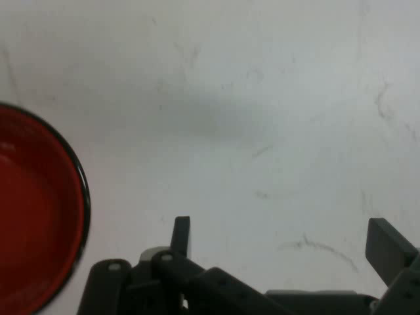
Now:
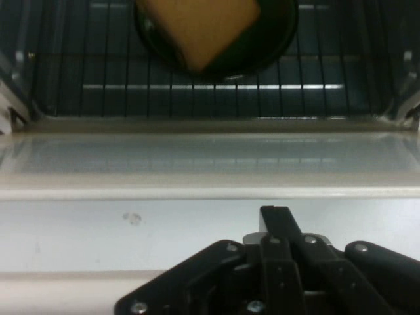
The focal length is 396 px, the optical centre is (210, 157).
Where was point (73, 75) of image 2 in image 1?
out of view
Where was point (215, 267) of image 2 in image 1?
moved
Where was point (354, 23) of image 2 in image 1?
out of view
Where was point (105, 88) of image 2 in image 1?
out of view
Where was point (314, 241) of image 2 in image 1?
on the gripper
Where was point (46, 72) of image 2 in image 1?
out of view
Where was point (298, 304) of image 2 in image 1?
on the gripper
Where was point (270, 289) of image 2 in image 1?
on the gripper
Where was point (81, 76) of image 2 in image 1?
out of view
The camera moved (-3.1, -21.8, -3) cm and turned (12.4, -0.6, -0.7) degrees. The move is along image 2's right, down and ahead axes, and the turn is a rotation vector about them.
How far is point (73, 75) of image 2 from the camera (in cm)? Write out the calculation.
In image 1: out of view, so can't triangulate
Estimated depth ≈ 46.6 cm
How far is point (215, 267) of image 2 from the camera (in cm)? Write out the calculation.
In image 1: it moved, so can't triangulate
Estimated depth ≈ 12.2 cm
